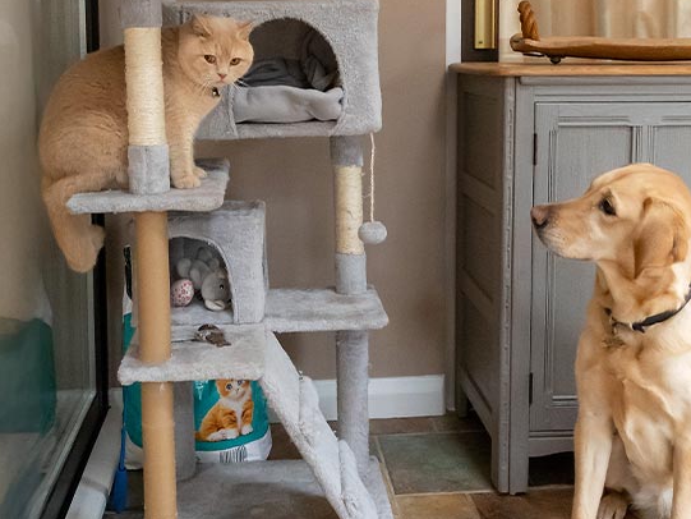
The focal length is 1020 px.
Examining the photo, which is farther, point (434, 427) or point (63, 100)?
point (434, 427)

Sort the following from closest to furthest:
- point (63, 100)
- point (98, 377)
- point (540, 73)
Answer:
point (63, 100)
point (540, 73)
point (98, 377)

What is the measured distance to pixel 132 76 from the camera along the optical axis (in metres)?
1.69

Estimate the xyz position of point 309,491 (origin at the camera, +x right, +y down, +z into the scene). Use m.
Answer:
(-0.08, 0.52, 2.28)

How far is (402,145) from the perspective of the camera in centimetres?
276

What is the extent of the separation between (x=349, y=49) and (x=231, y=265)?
1.61 feet

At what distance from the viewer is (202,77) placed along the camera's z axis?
1789mm

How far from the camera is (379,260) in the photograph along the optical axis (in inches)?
111

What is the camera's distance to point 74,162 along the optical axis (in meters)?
1.75

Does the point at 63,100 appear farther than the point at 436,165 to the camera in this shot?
No

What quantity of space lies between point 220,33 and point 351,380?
853mm

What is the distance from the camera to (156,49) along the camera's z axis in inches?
66.8

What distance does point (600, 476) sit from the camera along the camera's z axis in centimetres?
202

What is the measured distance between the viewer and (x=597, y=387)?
6.44 ft

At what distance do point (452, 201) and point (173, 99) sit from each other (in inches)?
46.1

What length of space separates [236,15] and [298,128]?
0.82ft

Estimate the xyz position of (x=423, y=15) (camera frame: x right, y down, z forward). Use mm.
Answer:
(207, -648, 2711)

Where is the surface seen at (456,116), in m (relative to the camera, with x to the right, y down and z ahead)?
(0.30, -0.39, 2.77)

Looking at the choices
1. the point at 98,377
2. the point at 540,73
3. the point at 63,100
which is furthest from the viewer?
the point at 98,377

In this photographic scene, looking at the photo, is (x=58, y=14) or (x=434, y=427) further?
(x=434, y=427)

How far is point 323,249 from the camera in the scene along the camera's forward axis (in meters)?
2.78

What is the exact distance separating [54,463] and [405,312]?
109 cm

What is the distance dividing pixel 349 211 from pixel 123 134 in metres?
0.66
